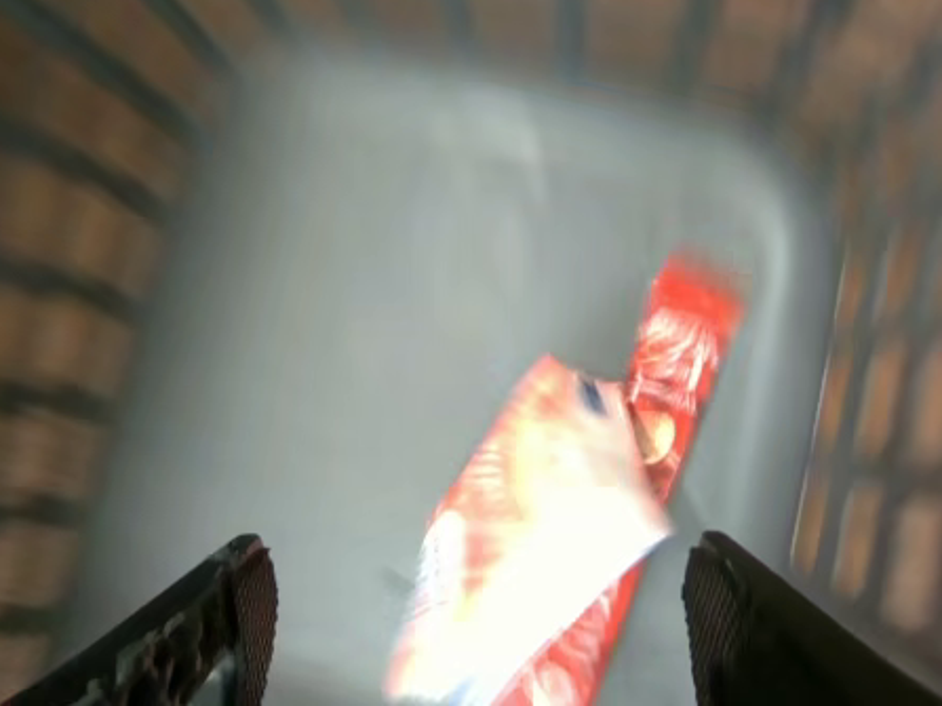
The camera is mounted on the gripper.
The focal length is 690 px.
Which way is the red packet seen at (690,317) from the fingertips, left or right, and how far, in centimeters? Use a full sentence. In the left-right direction, the red packet seen at (690,317) is displaced from the claw by 6.6cm to the right.
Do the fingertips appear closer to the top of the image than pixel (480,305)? No.
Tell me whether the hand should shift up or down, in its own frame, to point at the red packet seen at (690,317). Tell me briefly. You'd move down.
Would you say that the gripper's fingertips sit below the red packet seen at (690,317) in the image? Yes.
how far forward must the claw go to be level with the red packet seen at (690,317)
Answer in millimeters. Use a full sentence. The approach-axis offset between the TCP and the red packet seen at (690,317) is 127mm.
